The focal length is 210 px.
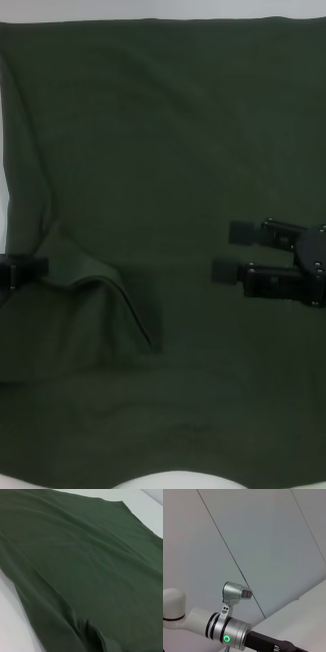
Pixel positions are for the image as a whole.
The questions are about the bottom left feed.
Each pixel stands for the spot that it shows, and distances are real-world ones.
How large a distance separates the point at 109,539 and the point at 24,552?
8.34 inches

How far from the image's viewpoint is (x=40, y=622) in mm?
235

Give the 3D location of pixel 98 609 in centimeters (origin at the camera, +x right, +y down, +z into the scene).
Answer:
(2.3, 5.4, 28.5)

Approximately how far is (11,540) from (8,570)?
7.4 cm

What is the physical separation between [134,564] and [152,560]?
0.225 feet

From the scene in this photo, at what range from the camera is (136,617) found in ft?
0.99

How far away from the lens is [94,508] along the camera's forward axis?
0.58m

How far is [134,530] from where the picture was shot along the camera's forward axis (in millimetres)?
570

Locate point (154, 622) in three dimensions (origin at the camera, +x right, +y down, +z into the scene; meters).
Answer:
(0.104, 0.075, 0.301)

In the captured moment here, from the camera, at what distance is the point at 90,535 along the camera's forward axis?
45.0 centimetres

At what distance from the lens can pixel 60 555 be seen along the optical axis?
35.3 centimetres

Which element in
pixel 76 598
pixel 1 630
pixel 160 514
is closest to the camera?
pixel 1 630

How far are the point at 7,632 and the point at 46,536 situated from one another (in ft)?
0.70

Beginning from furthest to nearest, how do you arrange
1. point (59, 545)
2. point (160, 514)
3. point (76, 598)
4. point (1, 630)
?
1. point (160, 514)
2. point (59, 545)
3. point (76, 598)
4. point (1, 630)

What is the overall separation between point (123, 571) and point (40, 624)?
205mm

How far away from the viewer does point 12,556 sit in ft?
0.99

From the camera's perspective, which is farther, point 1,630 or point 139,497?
point 139,497

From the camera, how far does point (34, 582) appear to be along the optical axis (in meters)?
0.28

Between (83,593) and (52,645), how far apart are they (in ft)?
0.33

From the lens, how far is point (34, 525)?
39.5 centimetres

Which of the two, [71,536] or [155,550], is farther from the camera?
[155,550]

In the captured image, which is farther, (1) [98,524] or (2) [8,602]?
(1) [98,524]

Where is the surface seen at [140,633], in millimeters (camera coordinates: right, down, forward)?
(77, 82, 273)
